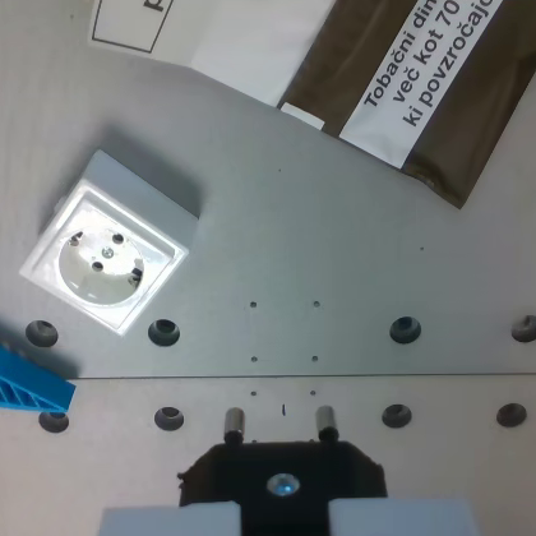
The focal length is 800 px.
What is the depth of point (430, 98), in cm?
37.0
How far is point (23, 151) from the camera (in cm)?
39.7
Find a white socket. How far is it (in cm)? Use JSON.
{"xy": [110, 259], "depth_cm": 39.1}
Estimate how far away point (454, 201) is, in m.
0.39
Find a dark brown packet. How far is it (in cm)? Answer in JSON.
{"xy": [453, 95], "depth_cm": 36.7}
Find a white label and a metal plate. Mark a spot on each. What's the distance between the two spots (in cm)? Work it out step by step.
White label: at (424, 65), depth ≈ 36.8 cm
Metal plate: at (365, 254), depth ≈ 42.6 cm
Offset in the image plane ≈ 8.4 cm
Depth offset = 42.6 - 36.8 = 5.8 cm
Distance = sqrt(offset in the image plane^2 + depth offset^2) = sqrt(8.4^2 + 5.8^2) = 10.2 cm
